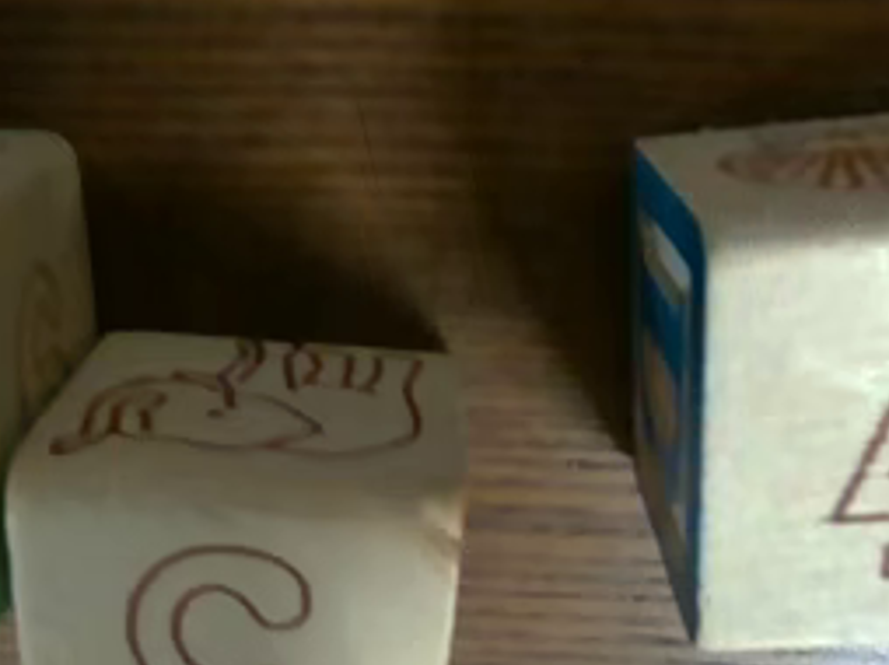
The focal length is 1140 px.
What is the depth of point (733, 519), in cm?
7.2
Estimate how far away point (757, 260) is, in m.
0.065
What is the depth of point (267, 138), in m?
0.094
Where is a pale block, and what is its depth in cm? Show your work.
Location: (236, 484)
Endpoints: (15, 560), (452, 593)
Size in the image = sqrt((452 - 15)^2 + (593 - 560)^2) = 438 px
Physical size: about 2.9 cm
Depth = focal length * physical size / size in the image = 1140 * 2.9 / 438 = 7.5 cm
